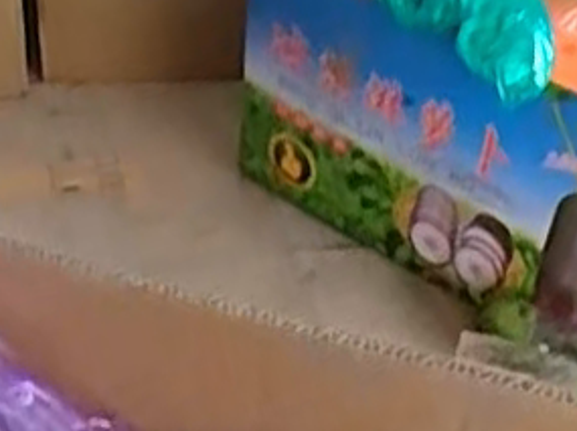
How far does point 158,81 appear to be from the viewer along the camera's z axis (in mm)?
1370

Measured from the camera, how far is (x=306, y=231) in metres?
1.087

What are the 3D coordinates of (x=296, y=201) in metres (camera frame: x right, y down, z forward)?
(0.007, -0.012, 1.104)

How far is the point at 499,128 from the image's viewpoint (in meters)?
0.888

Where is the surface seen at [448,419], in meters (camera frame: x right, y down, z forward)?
(0.057, 0.073, 0.458)

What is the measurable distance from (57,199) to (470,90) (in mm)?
468

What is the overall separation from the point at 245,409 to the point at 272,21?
59.0cm

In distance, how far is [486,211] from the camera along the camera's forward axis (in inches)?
37.30

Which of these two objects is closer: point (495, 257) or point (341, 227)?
point (495, 257)

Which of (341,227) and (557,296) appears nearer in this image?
(557,296)

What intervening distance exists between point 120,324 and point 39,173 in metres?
0.722

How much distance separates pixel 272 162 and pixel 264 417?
62.9cm

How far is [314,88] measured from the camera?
3.319 ft

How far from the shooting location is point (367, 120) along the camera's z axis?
3.187ft

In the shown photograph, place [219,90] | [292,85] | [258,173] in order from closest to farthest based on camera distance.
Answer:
[292,85]
[258,173]
[219,90]

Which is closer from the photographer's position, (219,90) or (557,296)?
(557,296)

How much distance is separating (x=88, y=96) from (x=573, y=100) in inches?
26.01

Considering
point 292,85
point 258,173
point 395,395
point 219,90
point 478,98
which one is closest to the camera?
point 395,395

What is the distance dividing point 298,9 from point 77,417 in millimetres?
578

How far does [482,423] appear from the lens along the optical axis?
0.455 metres

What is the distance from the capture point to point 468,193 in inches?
37.25

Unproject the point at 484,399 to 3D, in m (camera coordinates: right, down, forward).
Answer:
(0.068, 0.064, 0.447)

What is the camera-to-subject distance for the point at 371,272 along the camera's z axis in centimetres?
108.7
